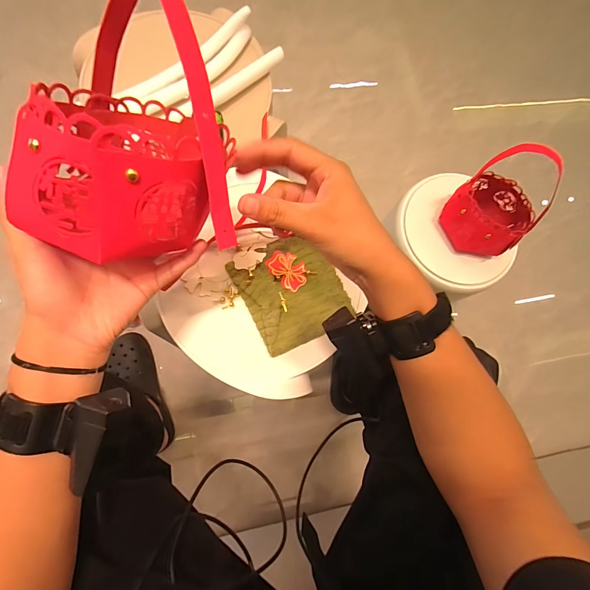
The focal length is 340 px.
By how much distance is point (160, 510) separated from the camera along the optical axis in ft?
1.12

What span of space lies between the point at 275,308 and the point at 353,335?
0.12 meters

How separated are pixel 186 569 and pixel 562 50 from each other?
1.67 m

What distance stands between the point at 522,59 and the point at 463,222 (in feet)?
3.13

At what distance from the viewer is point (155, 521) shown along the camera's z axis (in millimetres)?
332

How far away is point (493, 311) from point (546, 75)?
0.79m

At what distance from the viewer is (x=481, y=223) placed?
51.8 cm

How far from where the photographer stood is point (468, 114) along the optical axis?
1.03 metres

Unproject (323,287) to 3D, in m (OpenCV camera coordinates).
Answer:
(0.034, -0.009, 0.407)

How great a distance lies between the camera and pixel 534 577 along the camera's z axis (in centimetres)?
21.3

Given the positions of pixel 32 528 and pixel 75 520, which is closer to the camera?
pixel 32 528

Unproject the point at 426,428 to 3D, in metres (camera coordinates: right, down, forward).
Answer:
(0.115, 0.117, 0.293)

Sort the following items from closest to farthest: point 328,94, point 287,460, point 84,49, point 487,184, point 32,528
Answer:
point 32,528
point 84,49
point 487,184
point 287,460
point 328,94

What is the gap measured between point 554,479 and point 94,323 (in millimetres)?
1290

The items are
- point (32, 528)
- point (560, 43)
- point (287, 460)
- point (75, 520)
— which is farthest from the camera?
point (560, 43)

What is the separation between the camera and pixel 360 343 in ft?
0.97

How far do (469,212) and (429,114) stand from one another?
664mm

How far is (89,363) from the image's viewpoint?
248 millimetres

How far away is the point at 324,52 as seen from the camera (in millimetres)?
1034

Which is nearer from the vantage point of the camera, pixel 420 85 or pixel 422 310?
pixel 422 310

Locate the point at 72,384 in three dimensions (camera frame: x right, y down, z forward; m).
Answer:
(-0.161, 0.065, 0.243)

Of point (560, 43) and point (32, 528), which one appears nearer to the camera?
point (32, 528)

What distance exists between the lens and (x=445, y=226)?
573 mm
